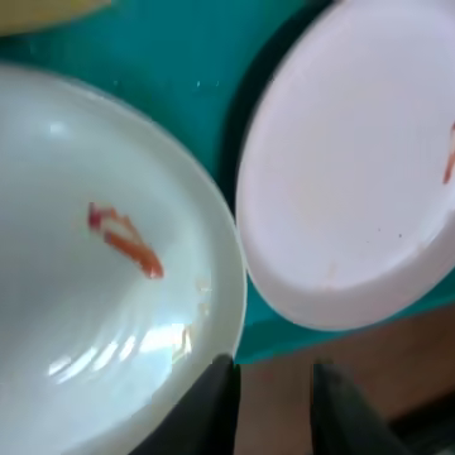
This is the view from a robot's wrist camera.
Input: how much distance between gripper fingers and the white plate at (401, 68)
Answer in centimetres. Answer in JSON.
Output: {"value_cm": 16.9}
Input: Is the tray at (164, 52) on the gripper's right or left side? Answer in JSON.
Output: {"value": "left"}
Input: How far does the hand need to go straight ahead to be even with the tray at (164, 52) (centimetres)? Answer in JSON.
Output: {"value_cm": 9.3}
